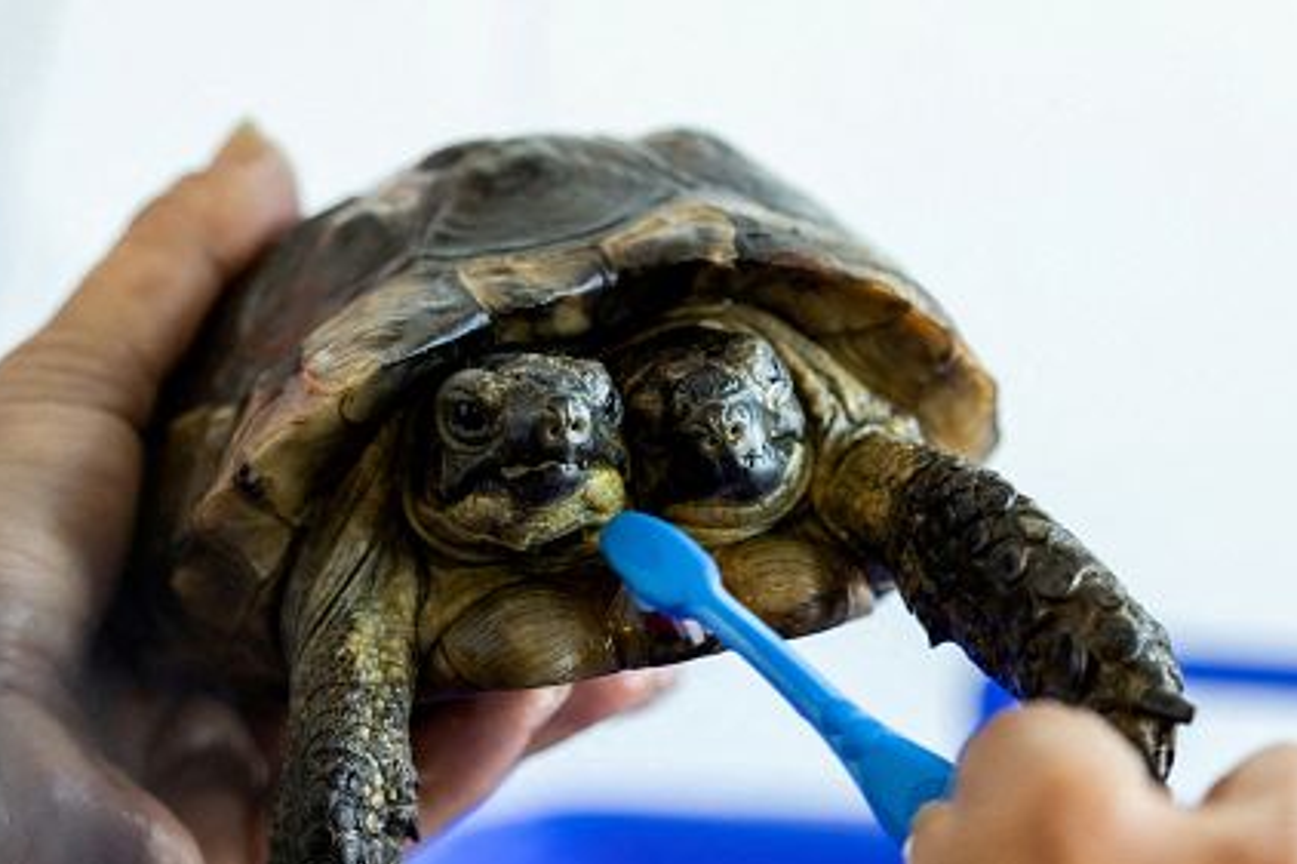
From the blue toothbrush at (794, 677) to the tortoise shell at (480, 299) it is 4.6 in.
